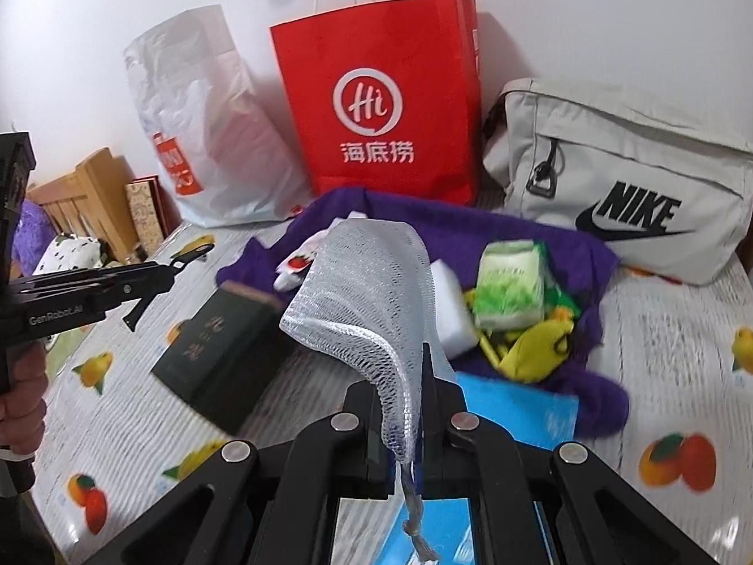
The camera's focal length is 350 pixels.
Question: If this photo were mirrored side-to-side, on which side of centre would the blue tissue pack at (539, 418) be: left or right? Return JSON.
Answer: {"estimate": "left"}

Question: If this photo were flipped left-to-right, on which side would the green tissue pack at (508, 301) appear, right or left? Return JSON.
Answer: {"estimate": "left"}

Question: After the wrist spins the camera 360 degrees about its viewing axis, where does the green tissue pack at (508, 301) appear, left or right? Return JSON.
Answer: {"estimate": "right"}

